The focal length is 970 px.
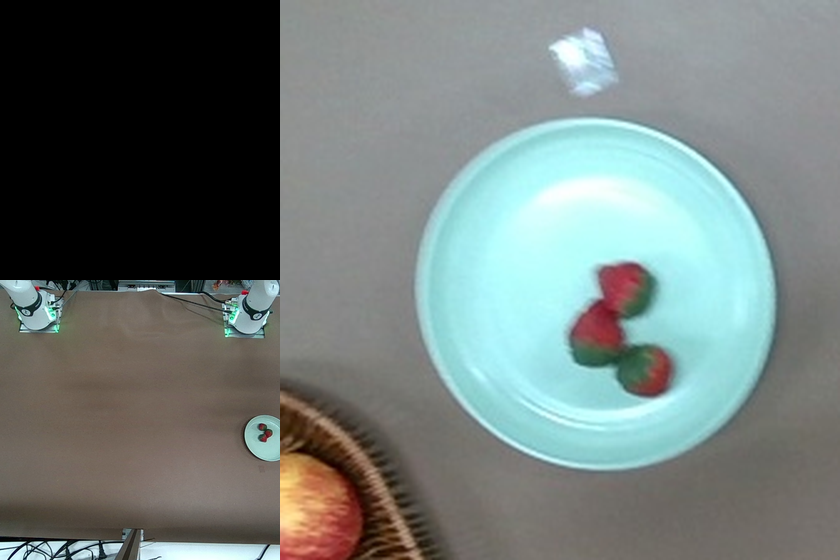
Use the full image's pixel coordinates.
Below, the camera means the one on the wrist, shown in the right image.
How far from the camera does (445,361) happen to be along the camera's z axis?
567 mm

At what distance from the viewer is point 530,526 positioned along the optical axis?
0.597 metres

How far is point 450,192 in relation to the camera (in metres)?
0.549

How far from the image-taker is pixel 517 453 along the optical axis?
591 mm

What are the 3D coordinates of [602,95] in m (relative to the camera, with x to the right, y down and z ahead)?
(0.025, -0.102, 0.551)

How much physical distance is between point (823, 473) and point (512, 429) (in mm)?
186

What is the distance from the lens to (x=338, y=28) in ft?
1.885

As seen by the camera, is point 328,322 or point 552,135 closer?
point 552,135

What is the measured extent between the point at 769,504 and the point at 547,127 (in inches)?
10.04

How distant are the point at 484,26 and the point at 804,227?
209 mm

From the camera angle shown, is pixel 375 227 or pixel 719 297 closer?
pixel 719 297

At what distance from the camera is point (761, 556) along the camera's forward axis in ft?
1.874

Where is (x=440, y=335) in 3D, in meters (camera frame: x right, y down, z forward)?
(-0.066, 0.032, 0.567)

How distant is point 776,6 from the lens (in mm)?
526

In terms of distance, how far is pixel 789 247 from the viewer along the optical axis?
1.781 ft

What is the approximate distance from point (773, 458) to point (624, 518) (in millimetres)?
99

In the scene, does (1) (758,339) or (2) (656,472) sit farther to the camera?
(2) (656,472)
